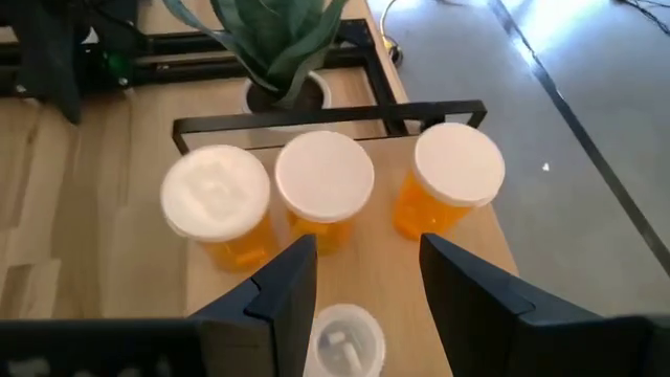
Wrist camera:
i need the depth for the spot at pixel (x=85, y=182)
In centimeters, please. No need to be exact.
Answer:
36 cm.
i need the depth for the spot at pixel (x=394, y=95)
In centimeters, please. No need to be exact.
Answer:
44 cm.
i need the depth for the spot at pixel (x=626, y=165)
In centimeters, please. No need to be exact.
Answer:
157 cm.
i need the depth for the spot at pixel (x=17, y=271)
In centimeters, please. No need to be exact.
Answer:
31 cm.
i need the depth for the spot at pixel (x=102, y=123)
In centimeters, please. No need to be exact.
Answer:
40 cm.
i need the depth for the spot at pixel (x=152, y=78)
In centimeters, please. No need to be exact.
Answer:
43 cm.
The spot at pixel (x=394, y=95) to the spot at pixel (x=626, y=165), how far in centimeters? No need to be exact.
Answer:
170 cm.
